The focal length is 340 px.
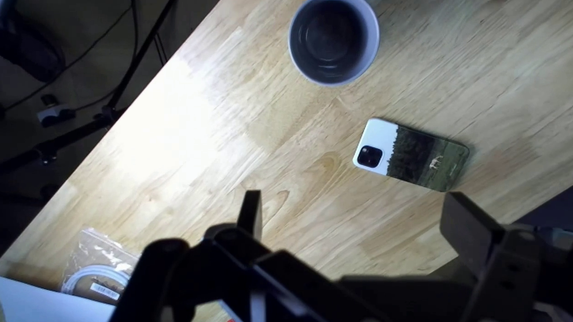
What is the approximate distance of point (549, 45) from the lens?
1.354 feet

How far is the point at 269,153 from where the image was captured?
0.50 metres

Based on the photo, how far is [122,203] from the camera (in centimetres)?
55.2

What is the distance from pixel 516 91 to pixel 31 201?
162.0 cm

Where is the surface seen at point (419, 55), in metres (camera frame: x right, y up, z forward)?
(0.170, 0.135, 0.429)

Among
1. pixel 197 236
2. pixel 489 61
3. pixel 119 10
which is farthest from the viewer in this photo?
pixel 119 10

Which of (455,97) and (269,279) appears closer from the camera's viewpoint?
(269,279)

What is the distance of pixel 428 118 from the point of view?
0.46 metres

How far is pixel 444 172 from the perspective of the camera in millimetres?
474

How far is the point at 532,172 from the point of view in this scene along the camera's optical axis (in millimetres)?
475

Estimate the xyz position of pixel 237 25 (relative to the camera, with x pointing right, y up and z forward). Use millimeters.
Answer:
(-63, 174, 435)

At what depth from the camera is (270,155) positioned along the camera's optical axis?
498 mm

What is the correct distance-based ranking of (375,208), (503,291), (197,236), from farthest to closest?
(197,236) → (375,208) → (503,291)

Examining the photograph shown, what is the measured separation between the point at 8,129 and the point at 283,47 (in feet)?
4.45

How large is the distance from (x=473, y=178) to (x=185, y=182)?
431 millimetres

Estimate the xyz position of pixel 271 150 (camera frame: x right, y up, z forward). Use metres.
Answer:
(-0.022, 0.016, 0.495)

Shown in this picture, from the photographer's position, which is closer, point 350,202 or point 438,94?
point 438,94

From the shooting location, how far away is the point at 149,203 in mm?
548

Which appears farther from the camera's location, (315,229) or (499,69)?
(315,229)

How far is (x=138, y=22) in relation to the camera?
1111 mm

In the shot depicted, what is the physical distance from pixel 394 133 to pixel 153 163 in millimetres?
360

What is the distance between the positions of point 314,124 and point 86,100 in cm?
108.4

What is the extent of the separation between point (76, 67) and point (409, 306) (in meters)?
1.39
